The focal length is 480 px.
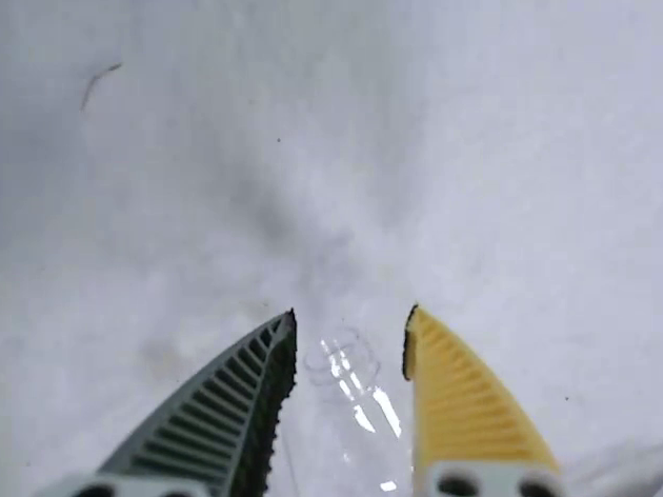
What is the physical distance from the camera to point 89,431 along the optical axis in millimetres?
156

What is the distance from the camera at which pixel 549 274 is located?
14.2 cm

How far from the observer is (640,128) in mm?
128

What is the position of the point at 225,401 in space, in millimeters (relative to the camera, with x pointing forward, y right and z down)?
(99, -22, 32)

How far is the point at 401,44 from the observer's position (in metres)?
0.118

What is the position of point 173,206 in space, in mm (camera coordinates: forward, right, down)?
(128, -43, -11)

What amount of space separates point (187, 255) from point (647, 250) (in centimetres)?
13.3

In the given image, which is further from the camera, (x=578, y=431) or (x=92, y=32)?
(x=578, y=431)

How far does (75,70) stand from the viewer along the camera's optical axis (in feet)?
0.380

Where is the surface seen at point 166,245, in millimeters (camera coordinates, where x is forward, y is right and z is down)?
(132, -46, -1)

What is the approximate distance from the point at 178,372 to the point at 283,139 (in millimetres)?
80

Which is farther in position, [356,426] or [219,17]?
[356,426]

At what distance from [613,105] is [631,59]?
1.2 centimetres

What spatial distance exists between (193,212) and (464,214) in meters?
0.075

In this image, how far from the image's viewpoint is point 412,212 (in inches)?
5.25

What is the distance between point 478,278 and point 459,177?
3.1cm

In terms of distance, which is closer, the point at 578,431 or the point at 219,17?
the point at 219,17

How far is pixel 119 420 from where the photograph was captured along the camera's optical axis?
155 millimetres

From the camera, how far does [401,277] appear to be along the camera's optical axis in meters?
0.140

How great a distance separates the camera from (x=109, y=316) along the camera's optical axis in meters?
0.141

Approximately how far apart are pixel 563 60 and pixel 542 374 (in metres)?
0.094
